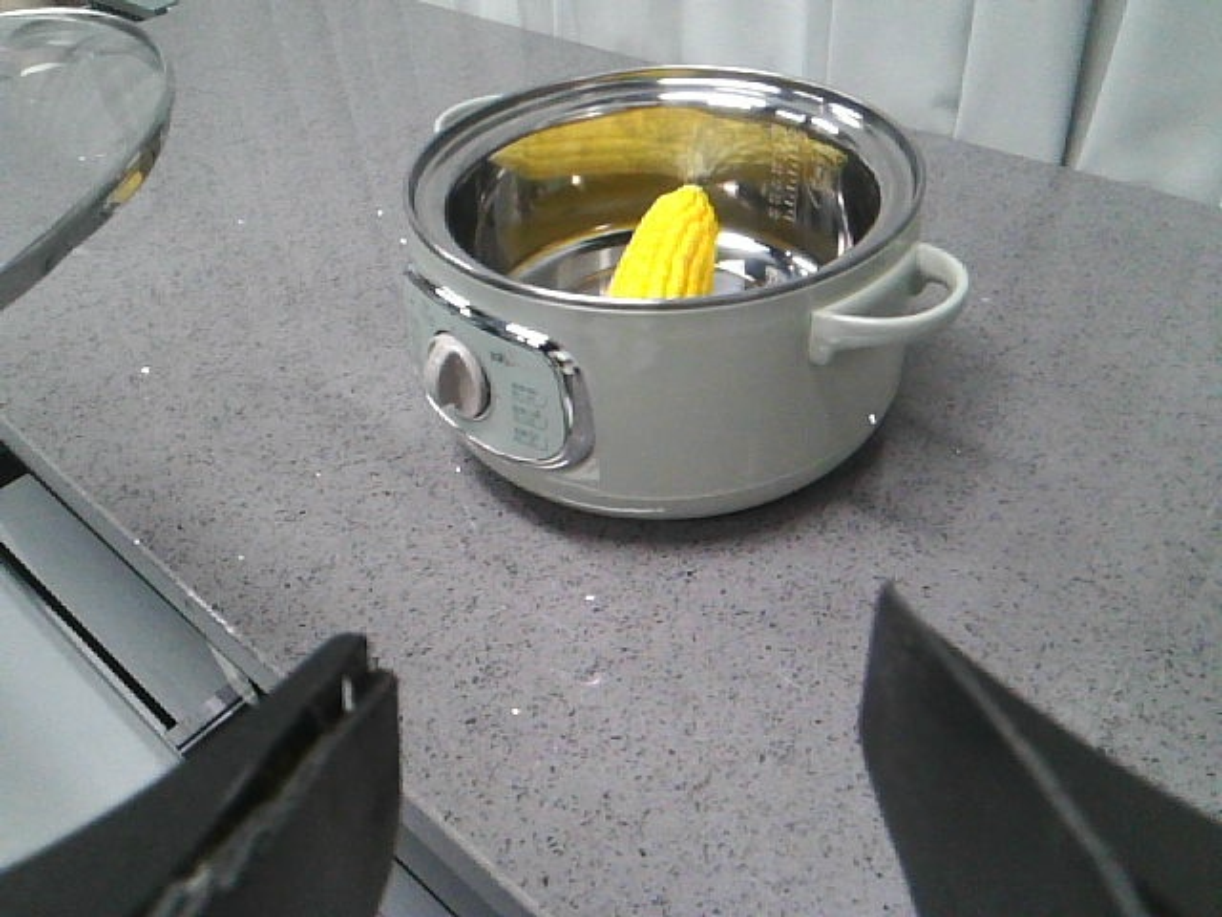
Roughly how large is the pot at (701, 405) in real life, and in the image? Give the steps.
Physical size ≈ 23.5 cm
Edge pixels: (407, 297), (966, 286)
Size in the image = √((966 − 407)² + (297 − 286)²) = 559 px
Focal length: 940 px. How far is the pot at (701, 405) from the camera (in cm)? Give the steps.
Depth = focal length × physical size ÷ size in the image = 940 × 23.5 ÷ 559 = 39.5 cm
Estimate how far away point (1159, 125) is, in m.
0.648
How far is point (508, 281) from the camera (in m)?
0.370
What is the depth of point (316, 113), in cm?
85.5
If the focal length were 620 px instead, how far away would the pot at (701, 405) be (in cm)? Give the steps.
Depth = focal length × physical size ÷ size in the image = 620 × 23.5 ÷ 559 = 26.1 cm
